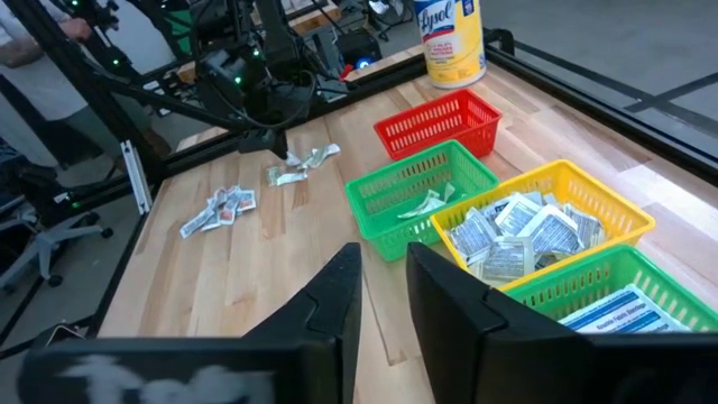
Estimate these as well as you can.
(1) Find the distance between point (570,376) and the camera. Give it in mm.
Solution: About 43 mm.
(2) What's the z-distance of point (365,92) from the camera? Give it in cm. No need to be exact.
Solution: About 77 cm.
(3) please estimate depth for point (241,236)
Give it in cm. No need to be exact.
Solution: About 54 cm.
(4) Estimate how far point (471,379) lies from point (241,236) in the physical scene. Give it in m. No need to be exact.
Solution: About 0.51 m.
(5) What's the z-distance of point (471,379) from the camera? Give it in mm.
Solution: About 68 mm.
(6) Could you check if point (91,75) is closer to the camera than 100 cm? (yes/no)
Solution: Yes.
